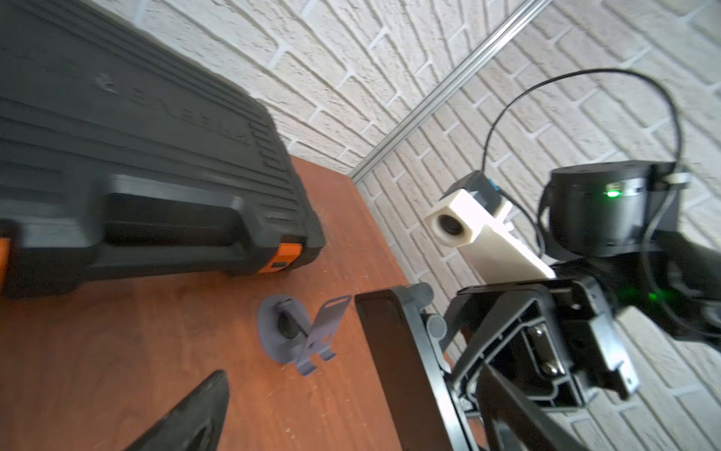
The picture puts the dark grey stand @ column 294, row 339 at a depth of 31.8 centimeters.
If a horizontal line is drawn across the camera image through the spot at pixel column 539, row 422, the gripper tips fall above it.
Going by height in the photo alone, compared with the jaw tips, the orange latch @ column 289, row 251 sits higher.
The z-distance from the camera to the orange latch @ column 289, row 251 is 30.7 centimeters.
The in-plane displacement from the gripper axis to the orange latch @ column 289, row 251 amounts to 8.0 centimeters left and 6.9 centimeters down.
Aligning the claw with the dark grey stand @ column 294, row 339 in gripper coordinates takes 7.6 centimeters left and 16.7 centimeters down.
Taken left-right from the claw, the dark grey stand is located 7.6 centimeters left.
